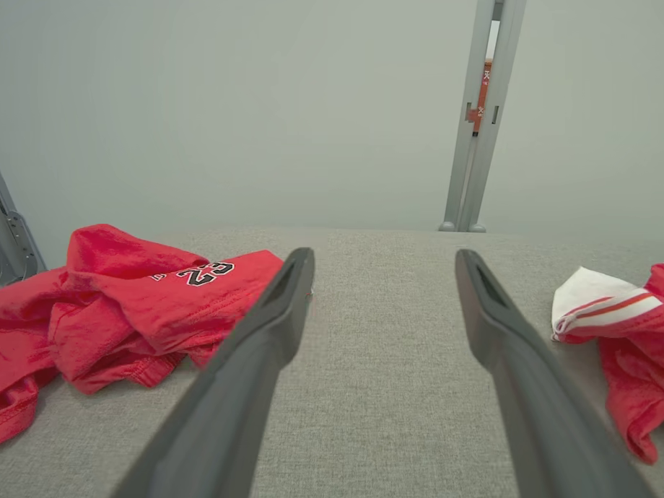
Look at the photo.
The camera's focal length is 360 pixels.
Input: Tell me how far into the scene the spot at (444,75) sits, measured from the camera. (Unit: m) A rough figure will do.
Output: Approximately 0.63 m.
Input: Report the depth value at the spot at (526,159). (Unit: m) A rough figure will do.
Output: Approximately 0.69 m.
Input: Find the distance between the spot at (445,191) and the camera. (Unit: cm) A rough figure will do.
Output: Approximately 75 cm.
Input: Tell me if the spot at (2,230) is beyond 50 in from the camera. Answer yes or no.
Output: No.
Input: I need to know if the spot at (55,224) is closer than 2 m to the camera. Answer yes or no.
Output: Yes.
